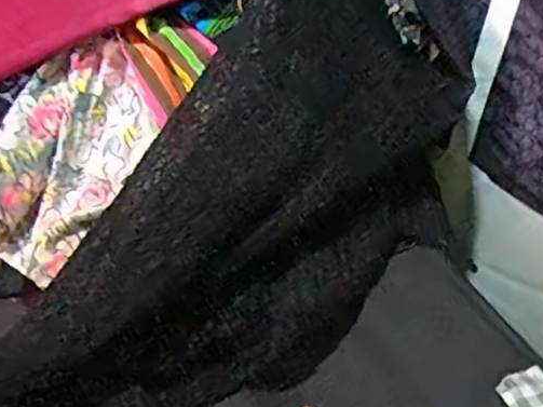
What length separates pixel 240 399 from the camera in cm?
54.4

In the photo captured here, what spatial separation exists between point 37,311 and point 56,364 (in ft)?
0.137

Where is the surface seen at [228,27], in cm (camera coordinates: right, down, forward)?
(-4.3, -17.3, 64.6)

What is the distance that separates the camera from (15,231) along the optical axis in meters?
0.614

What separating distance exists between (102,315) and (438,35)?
1.665 feet

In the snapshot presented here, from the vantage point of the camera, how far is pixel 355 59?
638mm

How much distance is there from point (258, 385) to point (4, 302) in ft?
0.798

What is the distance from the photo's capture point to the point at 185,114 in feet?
1.783

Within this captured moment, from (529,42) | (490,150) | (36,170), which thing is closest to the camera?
(36,170)

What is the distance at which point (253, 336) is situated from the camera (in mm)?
559

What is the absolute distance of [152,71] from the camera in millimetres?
615

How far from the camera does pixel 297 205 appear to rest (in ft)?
1.891

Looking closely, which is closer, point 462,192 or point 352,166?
point 352,166

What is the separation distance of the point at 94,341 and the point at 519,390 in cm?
34.3

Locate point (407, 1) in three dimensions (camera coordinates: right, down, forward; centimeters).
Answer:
(15.6, -23.2, 76.2)

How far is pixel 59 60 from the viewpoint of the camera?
615 mm

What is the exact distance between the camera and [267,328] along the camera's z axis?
0.568 metres

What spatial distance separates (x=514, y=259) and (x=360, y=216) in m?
0.316

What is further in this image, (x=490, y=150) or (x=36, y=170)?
(x=490, y=150)

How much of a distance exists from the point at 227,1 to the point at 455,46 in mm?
288

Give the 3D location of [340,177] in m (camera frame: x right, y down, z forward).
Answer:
(0.063, -0.024, 0.605)

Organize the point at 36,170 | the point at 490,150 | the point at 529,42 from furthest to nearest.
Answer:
the point at 490,150 → the point at 529,42 → the point at 36,170
